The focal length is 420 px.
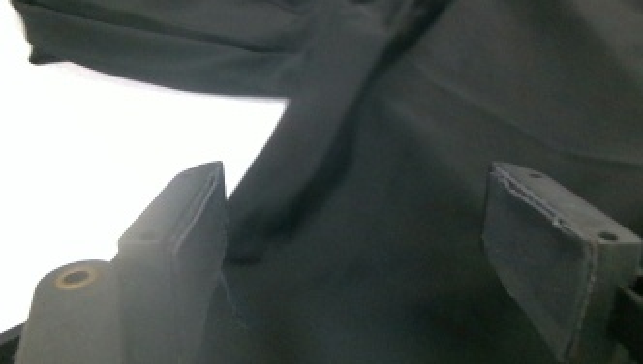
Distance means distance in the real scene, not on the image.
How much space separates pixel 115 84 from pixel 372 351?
156 mm

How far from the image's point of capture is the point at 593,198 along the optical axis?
5.57 inches

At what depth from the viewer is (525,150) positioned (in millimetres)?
160

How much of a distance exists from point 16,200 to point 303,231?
11.4 centimetres

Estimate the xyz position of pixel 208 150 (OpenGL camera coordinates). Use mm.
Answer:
(-45, 13, -165)

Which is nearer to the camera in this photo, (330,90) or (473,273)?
(473,273)

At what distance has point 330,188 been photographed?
135mm

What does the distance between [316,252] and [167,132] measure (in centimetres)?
9.0

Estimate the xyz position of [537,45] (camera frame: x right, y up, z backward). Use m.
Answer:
(0.096, 0.061, -0.185)

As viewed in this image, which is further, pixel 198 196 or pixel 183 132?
pixel 183 132

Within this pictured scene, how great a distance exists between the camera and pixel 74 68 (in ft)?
0.631

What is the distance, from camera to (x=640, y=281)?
72mm

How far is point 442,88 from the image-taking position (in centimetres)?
17.6

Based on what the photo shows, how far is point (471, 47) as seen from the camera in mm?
187

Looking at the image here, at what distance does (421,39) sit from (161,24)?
11.6 centimetres

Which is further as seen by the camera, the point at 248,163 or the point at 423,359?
the point at 248,163

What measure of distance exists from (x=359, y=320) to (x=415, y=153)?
0.072 metres

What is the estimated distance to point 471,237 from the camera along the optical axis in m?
0.129

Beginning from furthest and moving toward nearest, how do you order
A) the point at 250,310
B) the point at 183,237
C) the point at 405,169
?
1. the point at 405,169
2. the point at 250,310
3. the point at 183,237

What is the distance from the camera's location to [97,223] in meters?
0.150

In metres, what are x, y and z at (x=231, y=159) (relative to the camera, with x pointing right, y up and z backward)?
(-0.035, 0.009, -0.162)

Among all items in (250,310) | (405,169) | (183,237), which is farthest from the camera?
(405,169)

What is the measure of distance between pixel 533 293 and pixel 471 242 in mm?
46
